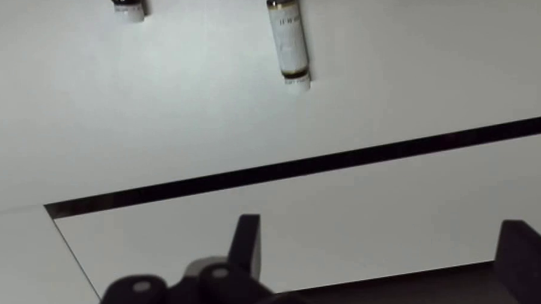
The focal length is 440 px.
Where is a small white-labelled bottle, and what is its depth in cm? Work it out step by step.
Location: (281, 1)
Edge pixels: (275, 45), (304, 39)
Size in pixels = √((304 - 275)² + (45 - 39)²) = 30 px
Actual size ≈ 2.4 cm
Distance = focal length × actual size / size in pixels = 440 × 2.4 / 30 = 35.2 cm
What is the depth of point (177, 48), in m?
0.379
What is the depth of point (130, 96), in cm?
40.0
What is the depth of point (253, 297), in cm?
10.4
